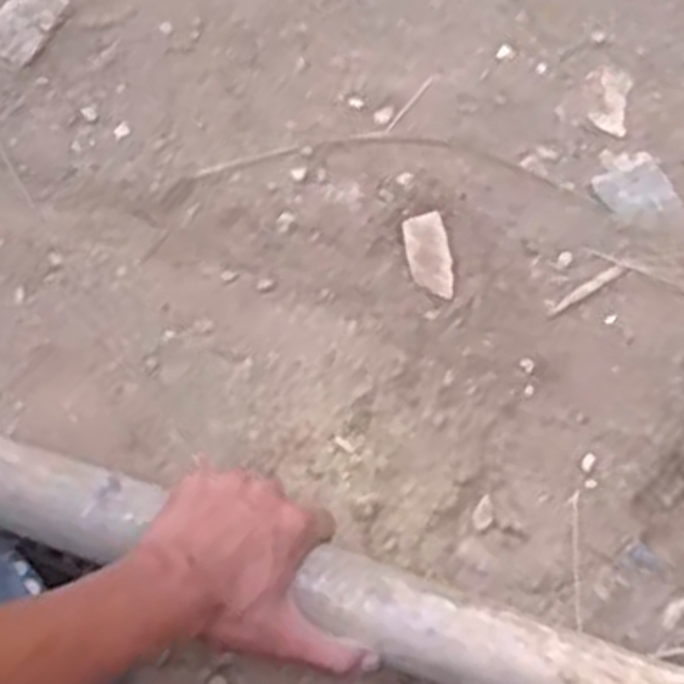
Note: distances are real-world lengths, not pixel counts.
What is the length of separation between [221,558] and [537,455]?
0.26 metres

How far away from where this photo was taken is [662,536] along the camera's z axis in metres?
0.82

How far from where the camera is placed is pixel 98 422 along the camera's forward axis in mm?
800

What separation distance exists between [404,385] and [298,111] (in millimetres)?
221

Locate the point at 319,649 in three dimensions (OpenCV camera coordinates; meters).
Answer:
(-0.015, 0.171, 0.675)

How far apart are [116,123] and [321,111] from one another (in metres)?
0.16

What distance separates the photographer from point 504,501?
0.82 meters

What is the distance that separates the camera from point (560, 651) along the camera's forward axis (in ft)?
2.31

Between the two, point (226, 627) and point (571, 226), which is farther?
point (571, 226)

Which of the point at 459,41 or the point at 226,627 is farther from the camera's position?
the point at 459,41

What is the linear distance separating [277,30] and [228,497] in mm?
377

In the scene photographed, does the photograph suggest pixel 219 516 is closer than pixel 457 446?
Yes

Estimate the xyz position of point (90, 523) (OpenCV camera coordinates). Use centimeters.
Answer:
(-15.6, 11.1, 71.2)

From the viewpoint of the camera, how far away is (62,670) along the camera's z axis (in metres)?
0.51

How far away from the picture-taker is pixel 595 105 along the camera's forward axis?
2.851 ft

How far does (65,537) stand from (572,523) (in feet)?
1.12

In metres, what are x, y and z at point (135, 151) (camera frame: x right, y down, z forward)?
(-0.156, -0.143, 0.838)

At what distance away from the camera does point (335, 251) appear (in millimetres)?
833

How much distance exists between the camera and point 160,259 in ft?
2.71

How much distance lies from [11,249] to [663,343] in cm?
47.6

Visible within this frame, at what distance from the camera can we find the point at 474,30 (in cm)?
87.4
